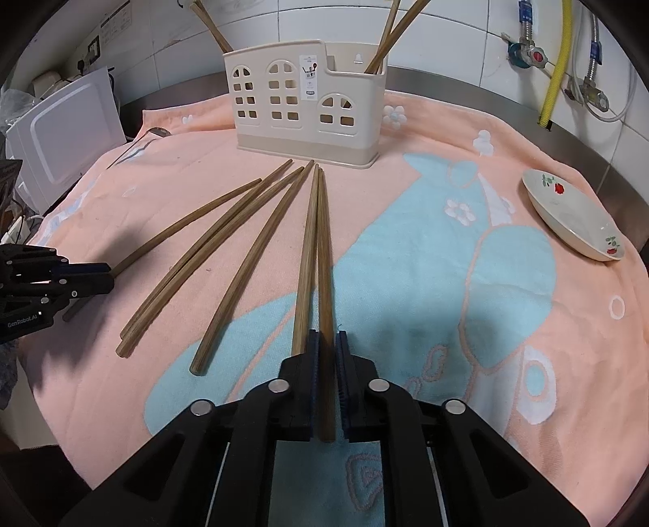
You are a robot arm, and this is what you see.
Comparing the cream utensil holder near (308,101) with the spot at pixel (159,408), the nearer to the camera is the spot at pixel (159,408).
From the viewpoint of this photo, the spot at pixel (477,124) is 0.272 meters away.
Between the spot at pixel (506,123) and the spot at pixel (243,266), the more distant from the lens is the spot at pixel (506,123).
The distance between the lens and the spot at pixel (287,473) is 0.087 meters.
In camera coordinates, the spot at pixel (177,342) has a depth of 0.128 meters.
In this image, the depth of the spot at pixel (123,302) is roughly 0.143 meters.
